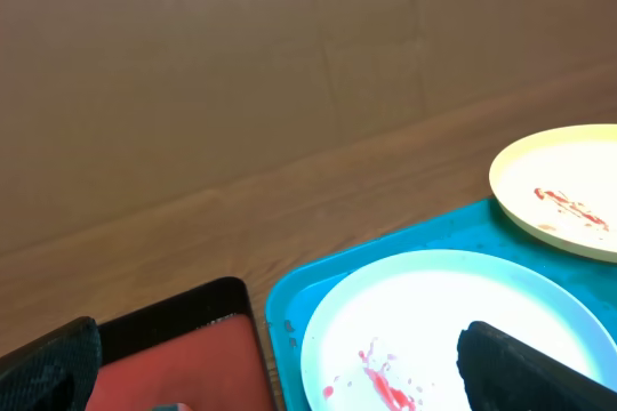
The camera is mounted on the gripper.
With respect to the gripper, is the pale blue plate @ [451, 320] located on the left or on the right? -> Right.
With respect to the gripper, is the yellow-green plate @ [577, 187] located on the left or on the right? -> Right.
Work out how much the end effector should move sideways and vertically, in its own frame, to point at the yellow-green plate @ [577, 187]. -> Right: 27.7 cm / down: 6.3 cm.
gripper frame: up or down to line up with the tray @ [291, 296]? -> Down.
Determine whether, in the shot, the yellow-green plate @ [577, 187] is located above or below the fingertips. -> Above.
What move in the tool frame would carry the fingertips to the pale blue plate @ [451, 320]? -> Right: 12.7 cm / down: 12.4 cm / forward: 13.8 cm.
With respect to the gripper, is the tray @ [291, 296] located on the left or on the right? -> Right.
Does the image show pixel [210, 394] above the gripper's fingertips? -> No.
